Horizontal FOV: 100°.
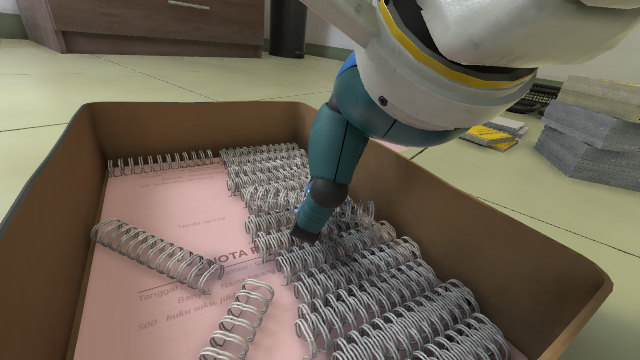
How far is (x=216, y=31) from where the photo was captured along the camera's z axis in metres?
1.261

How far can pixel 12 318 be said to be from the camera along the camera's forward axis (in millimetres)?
97

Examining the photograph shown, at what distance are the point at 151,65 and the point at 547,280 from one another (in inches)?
43.90

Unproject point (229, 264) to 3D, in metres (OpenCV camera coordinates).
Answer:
(-0.063, 0.059, 0.189)

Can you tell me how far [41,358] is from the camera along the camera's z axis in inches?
4.31

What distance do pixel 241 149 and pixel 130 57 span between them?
1004 mm

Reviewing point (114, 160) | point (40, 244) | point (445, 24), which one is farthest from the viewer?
point (114, 160)

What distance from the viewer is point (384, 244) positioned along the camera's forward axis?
0.698 feet

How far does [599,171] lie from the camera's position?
416 mm

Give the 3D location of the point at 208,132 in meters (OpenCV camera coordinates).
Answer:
(-0.132, -0.056, 0.319)

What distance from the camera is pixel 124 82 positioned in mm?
648

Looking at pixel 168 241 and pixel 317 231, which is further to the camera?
pixel 168 241

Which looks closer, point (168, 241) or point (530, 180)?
point (168, 241)

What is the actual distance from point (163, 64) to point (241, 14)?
57.6 centimetres

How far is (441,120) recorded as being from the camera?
89mm

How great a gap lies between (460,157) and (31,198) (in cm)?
49.8

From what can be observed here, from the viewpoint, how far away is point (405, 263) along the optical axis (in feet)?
0.640

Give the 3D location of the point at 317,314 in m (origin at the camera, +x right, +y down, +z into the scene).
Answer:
(-0.001, 0.074, 0.148)

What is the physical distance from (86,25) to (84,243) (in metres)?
1.113

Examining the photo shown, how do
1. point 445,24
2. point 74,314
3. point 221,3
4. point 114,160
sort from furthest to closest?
point 221,3 → point 114,160 → point 74,314 → point 445,24

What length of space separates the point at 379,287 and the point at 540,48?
5.71 inches

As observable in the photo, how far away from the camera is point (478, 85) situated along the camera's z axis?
0.257 ft
